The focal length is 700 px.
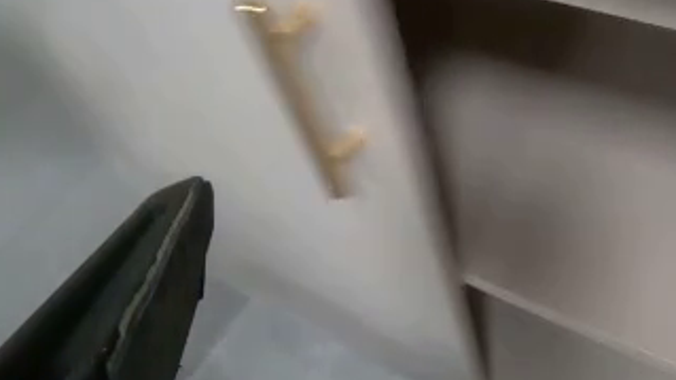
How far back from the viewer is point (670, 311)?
1.598 feet

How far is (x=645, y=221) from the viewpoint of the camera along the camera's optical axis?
54.1 centimetres

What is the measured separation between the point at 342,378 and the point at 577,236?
1.648 ft

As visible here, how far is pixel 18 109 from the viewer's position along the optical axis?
0.663 meters

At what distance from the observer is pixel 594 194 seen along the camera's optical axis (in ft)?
1.875

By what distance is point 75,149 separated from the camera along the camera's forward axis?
71.5 cm

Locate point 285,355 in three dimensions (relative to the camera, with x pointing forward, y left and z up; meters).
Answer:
(1.006, 0.073, -0.237)

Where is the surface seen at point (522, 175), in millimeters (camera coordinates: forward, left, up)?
(601, -164, 13)

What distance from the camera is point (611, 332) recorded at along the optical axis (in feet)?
1.613

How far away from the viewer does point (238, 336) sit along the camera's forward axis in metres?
1.040

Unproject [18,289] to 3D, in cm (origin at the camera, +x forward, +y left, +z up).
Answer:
(72.9, 31.3, -10.0)

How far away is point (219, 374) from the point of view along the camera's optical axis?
1.018 m

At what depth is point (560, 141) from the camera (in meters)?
0.609

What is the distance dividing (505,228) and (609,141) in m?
0.127
